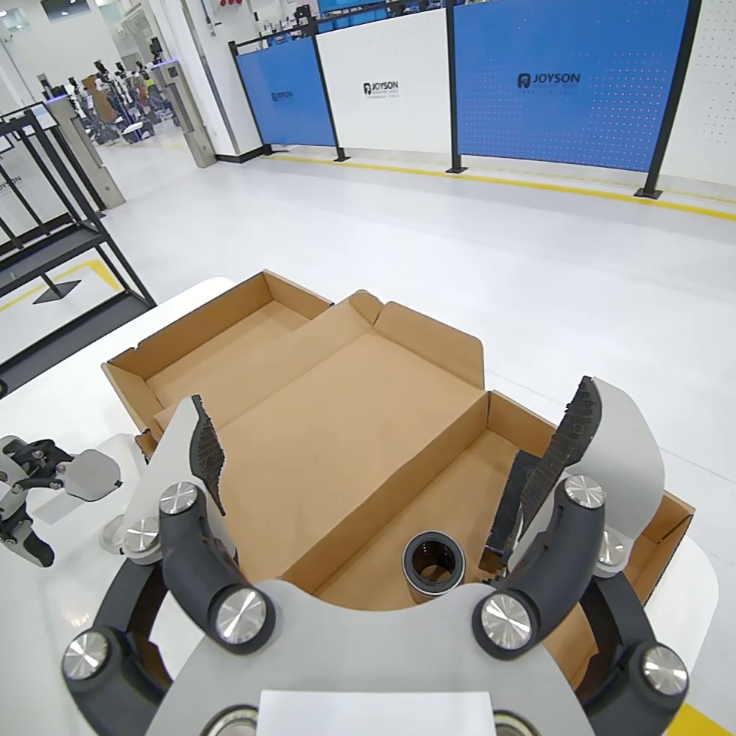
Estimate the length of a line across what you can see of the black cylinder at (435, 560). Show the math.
Physical size ≈ 4.9 cm
Edges: (405, 576), (461, 548)
Apparent size = √((461 − 405)² + (576 − 548)²) = 63 px
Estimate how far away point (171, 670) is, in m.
0.321
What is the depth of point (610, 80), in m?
1.757
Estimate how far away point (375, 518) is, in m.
0.364
